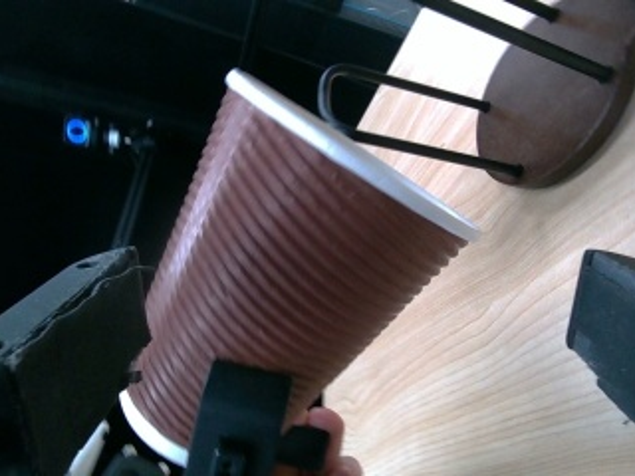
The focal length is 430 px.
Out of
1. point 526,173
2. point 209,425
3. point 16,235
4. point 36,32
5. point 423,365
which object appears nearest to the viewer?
point 209,425

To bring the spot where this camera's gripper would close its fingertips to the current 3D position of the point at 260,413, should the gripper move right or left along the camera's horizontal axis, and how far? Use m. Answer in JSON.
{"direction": "left", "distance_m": 0.024}

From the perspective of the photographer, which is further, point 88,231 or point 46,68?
point 88,231

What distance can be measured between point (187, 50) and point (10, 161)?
624 millimetres

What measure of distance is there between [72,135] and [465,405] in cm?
138.0

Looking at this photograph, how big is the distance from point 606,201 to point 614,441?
10.8 centimetres

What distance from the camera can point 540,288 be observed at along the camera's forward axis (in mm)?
236

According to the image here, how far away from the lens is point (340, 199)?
0.10 m

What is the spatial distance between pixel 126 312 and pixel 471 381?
25.3cm

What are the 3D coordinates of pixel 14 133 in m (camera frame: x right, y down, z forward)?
(-0.882, -0.304, 1.250)

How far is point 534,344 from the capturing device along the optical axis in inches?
9.17

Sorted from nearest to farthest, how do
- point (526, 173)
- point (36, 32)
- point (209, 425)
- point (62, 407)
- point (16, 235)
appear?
1. point (62, 407)
2. point (209, 425)
3. point (526, 173)
4. point (36, 32)
5. point (16, 235)

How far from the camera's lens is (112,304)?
0.247 feet

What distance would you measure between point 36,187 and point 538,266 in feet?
4.86

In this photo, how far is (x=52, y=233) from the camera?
1.40 metres

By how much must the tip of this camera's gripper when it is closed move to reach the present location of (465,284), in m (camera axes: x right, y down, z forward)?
(0.094, 0.024, 0.189)

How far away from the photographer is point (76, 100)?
1.25 metres

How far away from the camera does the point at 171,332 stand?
4.86 inches

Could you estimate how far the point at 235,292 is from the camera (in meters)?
0.11

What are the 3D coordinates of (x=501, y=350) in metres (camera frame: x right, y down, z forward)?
(0.110, 0.067, 0.256)

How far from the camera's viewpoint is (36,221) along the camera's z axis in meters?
1.37

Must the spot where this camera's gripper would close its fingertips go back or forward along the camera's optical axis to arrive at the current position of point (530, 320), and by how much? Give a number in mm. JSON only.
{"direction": "forward", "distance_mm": 126}

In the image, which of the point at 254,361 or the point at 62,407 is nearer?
the point at 62,407

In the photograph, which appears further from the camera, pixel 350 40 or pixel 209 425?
pixel 350 40

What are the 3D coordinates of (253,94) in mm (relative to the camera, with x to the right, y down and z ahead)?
(-15, -34, 103)

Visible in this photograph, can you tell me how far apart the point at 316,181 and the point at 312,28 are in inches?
52.67

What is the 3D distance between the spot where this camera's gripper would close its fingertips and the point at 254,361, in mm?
36
